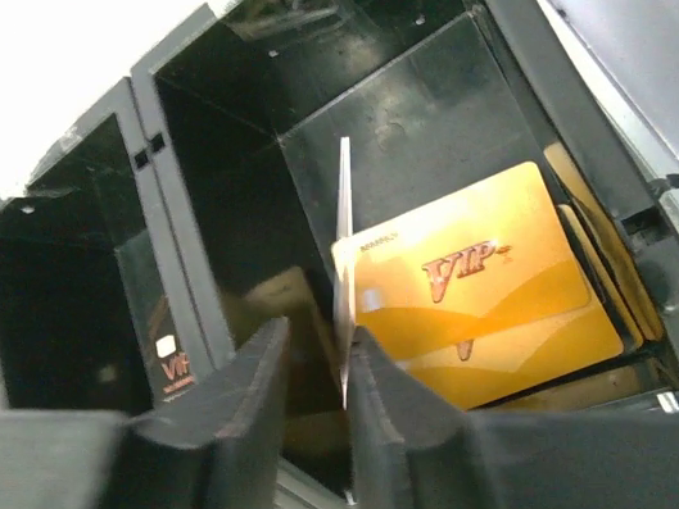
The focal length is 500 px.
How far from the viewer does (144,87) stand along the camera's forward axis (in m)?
0.173

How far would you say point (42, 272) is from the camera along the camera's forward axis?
0.237m

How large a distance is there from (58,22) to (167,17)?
4.53 inches

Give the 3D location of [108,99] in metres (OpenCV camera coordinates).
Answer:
(-0.084, -0.056, 0.181)

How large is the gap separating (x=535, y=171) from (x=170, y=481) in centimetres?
16.4

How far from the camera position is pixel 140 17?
31.2 centimetres

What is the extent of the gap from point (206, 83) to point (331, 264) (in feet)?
0.286

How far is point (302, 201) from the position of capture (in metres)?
0.226

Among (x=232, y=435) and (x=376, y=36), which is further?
(x=376, y=36)

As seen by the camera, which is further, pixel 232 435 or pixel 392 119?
pixel 392 119

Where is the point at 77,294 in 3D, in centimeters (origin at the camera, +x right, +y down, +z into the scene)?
(-13.4, 2.0, 25.1)

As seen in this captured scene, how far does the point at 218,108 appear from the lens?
196 millimetres

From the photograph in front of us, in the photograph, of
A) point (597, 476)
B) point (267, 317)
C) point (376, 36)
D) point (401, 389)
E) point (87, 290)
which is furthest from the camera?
point (87, 290)

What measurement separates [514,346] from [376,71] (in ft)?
0.412

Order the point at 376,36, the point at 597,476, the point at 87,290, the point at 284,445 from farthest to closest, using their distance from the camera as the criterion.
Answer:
the point at 87,290 > the point at 376,36 > the point at 284,445 > the point at 597,476

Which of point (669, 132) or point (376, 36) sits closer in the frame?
point (669, 132)

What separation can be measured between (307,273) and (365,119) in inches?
2.84

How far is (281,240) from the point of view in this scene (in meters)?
0.196

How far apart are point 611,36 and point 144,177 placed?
17.4cm

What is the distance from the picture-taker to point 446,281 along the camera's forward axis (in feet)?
0.614

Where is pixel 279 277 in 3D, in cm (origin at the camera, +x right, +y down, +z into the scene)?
(-2.2, 0.9, 18.3)

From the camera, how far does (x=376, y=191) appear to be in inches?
8.39

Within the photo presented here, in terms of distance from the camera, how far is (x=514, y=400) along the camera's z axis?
170mm
